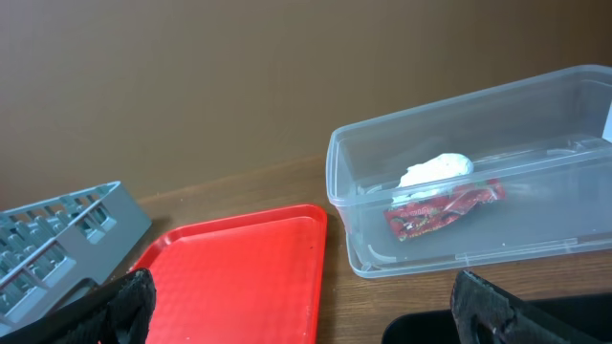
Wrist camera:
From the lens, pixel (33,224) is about 63 centimeters away.
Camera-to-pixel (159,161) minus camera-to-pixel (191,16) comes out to 16 centimeters.
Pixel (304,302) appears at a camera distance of 32 centimeters.
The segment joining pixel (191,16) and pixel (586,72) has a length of 56 centimeters.
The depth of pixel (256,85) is 58 centimeters.
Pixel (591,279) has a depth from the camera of 25 centimeters.
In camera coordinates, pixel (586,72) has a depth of 35 centimeters.
